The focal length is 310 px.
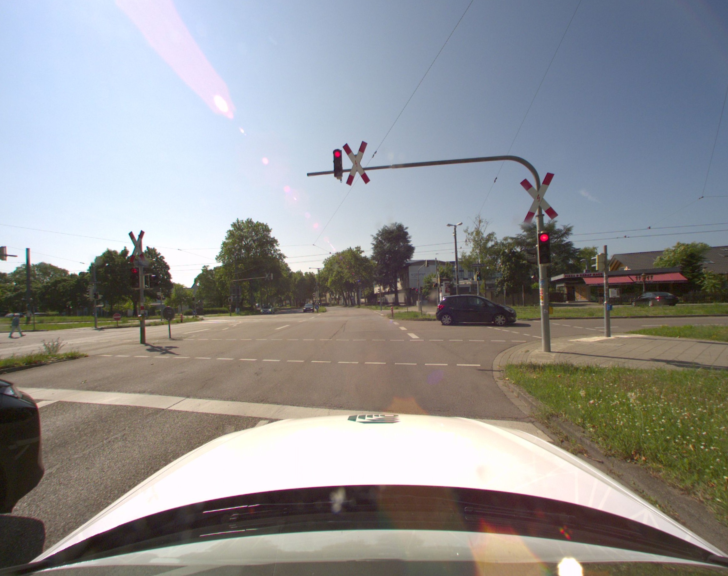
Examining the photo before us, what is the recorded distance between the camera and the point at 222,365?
7.47 m

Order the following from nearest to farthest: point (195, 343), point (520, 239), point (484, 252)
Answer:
1. point (195, 343)
2. point (484, 252)
3. point (520, 239)

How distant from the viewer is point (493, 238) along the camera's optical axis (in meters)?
47.5

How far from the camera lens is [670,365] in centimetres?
627

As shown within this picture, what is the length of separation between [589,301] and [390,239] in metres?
37.8

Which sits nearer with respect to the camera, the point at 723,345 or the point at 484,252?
the point at 723,345

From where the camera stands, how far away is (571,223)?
64.6 m

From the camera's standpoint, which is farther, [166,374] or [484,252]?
[484,252]

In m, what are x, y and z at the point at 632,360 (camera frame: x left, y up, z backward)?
(-5.99, -1.59, -6.76)

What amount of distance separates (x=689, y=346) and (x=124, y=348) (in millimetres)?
17756

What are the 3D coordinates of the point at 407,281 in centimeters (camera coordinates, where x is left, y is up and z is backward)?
(-968, 134, -6796)

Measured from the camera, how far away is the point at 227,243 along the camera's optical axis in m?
59.0

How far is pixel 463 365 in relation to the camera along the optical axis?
22.3ft

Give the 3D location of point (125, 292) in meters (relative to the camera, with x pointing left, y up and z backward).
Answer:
(39.49, -0.71, -52.27)

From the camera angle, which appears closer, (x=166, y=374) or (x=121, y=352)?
(x=166, y=374)

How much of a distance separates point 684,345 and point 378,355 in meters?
8.64

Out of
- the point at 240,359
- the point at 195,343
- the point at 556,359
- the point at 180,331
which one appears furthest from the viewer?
the point at 180,331

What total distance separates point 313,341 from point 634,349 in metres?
9.74

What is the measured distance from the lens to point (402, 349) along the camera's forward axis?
9.05 meters

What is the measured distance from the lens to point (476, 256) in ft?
154

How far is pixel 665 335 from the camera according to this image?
10579 mm

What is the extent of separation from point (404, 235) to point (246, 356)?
59944 millimetres

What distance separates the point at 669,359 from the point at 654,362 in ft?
2.10
